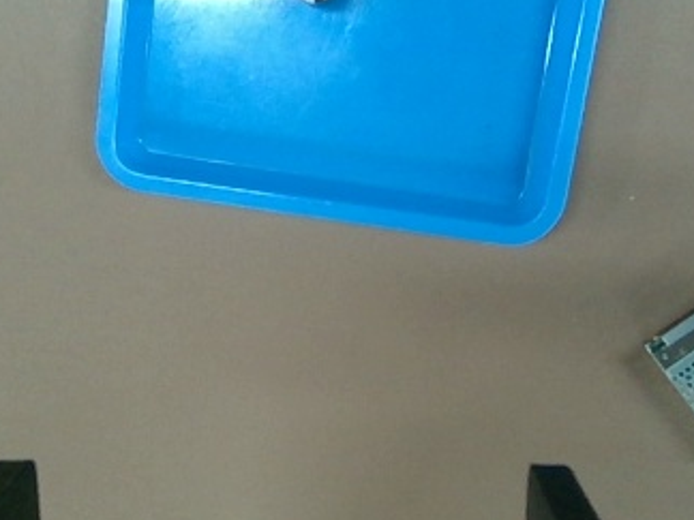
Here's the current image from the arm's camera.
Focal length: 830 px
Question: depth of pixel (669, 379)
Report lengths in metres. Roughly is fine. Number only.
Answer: 0.64

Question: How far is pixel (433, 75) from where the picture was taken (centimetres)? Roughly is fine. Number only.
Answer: 59

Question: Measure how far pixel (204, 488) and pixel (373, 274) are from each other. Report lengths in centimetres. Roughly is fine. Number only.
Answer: 22

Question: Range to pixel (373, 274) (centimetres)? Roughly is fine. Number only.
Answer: 63

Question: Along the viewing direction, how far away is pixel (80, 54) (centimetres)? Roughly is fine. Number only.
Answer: 59

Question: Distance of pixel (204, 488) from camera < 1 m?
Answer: Yep.

